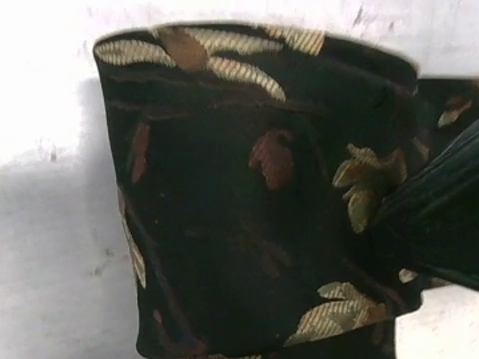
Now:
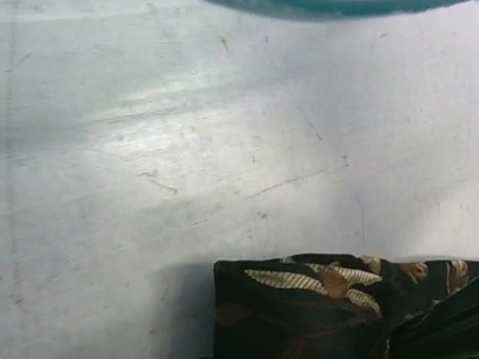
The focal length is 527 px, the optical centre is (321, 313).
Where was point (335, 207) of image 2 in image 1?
out of view
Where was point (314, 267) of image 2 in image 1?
moved
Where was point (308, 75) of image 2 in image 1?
out of view
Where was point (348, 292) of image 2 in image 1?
moved
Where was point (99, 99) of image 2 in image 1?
out of view
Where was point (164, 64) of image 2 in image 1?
out of view
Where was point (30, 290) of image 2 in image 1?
out of view
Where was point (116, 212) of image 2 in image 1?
out of view
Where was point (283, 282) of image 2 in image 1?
moved
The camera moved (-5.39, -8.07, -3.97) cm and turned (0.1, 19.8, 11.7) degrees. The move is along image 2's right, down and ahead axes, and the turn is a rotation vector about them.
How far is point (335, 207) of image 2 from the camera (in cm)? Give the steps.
In image 1: out of view, so can't triangulate
Estimated depth ≈ 19.5 cm
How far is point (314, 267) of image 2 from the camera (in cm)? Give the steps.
In image 1: it moved, so can't triangulate
Estimated depth ≈ 12.2 cm
